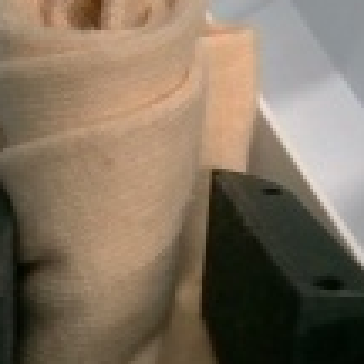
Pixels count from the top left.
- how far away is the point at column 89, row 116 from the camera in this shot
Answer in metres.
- 0.073 metres
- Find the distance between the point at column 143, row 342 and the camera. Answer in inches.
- 3.2 inches
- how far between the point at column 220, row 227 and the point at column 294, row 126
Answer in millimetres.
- 99 millimetres
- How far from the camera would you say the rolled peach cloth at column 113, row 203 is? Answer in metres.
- 0.075 metres
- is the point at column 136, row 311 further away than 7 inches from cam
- No
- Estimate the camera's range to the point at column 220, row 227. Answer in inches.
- 3.3 inches
